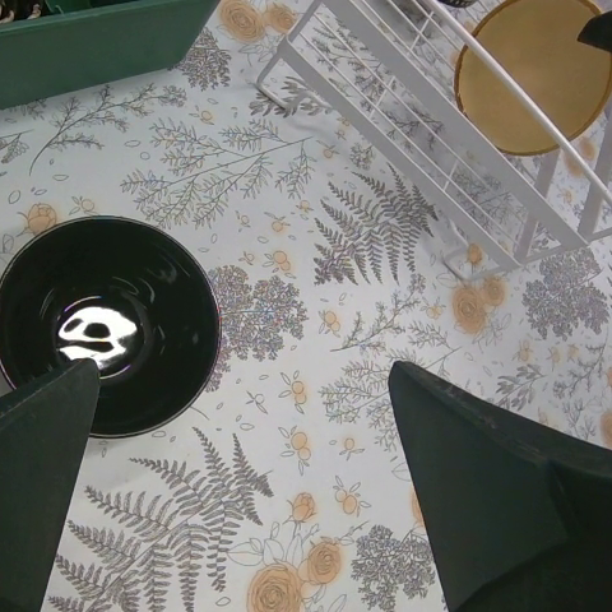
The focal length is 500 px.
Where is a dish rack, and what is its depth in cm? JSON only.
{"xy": [383, 38], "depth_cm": 30.7}
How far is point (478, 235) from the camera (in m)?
0.396
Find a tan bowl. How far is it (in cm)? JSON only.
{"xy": [568, 75], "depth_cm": 35.0}
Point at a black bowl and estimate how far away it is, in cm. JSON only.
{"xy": [102, 290], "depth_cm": 28.6}
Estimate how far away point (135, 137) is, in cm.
33.9
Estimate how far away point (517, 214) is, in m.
0.506
